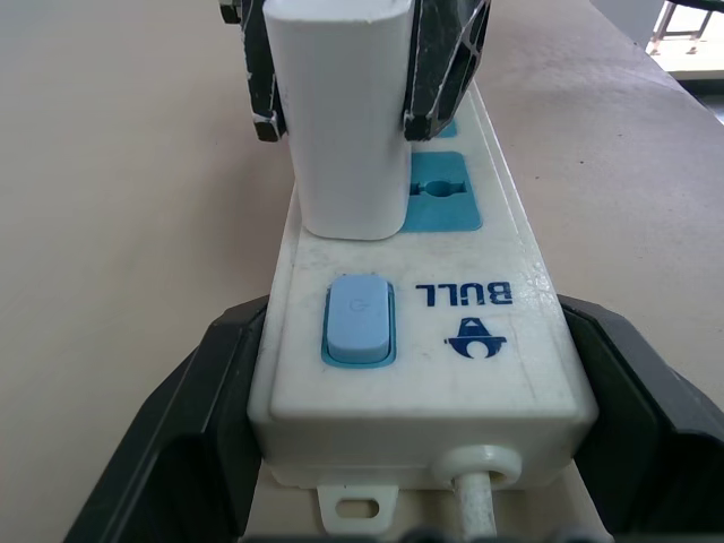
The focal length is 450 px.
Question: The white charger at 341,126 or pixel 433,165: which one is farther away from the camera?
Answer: Pixel 433,165

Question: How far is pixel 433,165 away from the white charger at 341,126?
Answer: 1.8 inches

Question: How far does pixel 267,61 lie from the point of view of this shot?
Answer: 3.2 inches

